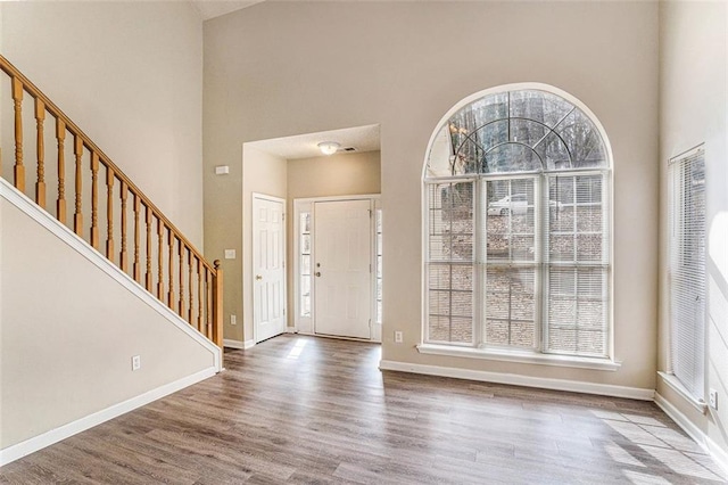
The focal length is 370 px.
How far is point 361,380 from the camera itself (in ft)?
12.0

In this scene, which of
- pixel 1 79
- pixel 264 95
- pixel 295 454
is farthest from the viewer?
pixel 264 95

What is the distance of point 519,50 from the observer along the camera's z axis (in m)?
3.50

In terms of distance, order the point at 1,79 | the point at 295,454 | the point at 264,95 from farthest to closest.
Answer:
the point at 264,95, the point at 1,79, the point at 295,454

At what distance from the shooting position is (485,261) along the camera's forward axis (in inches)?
147

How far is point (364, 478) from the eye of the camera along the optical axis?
2.13 m

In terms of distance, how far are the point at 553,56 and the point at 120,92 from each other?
14.6ft

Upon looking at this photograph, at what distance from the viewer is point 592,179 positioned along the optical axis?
3393mm

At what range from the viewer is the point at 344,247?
5297 millimetres

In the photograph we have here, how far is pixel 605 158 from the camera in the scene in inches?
133

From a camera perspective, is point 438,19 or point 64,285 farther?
point 438,19

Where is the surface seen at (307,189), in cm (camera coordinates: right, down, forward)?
(-84, -79, 550)

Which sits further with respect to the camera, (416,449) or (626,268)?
(626,268)

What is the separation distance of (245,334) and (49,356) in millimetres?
2427

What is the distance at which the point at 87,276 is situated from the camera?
2.72m

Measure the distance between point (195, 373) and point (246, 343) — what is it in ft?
3.96

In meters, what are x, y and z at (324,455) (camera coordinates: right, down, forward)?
(-0.25, 1.36, 2.35)

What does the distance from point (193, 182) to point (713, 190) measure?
5.18m

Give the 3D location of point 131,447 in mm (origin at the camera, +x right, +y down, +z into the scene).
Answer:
(-1554, 1372, 2469)

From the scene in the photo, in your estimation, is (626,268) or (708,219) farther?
(626,268)

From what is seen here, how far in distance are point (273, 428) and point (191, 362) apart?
1.37m

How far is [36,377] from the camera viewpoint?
2447 mm

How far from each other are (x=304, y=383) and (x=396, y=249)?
1621 mm
